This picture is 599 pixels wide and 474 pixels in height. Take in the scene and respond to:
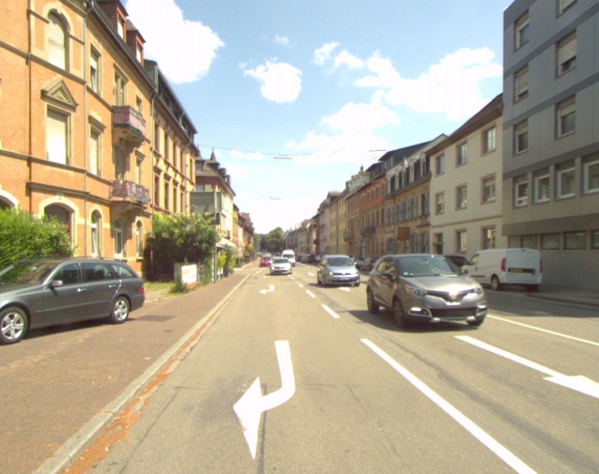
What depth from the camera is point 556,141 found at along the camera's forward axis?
71.8 ft

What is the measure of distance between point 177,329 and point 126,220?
536 inches

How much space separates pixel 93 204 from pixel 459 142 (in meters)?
25.4

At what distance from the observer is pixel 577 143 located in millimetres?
20537

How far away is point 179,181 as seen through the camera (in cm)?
3431

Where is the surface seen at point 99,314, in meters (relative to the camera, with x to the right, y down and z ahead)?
(-4.21, 1.61, 9.12)

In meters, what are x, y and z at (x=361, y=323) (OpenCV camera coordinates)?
(1.42, 2.09, 11.06)

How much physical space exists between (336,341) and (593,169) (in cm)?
1992

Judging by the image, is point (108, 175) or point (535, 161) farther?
point (535, 161)

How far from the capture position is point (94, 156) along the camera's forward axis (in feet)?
61.3

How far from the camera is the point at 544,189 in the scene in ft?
77.9

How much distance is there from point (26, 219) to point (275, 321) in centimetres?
715

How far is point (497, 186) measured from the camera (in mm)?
28022

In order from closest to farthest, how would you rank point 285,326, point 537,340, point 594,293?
point 537,340 < point 285,326 < point 594,293

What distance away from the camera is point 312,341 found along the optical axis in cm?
881

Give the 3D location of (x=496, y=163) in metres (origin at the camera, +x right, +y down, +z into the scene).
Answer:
(11.36, -4.23, 28.21)

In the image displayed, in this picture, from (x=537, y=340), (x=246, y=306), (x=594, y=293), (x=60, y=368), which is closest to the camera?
(x=60, y=368)

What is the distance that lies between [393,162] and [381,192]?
3731mm

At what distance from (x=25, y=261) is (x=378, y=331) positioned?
26.0 ft

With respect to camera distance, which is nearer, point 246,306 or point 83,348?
point 83,348

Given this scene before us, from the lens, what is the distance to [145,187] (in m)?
25.4

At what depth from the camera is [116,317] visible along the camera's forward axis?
9775 millimetres

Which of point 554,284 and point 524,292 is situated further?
point 554,284
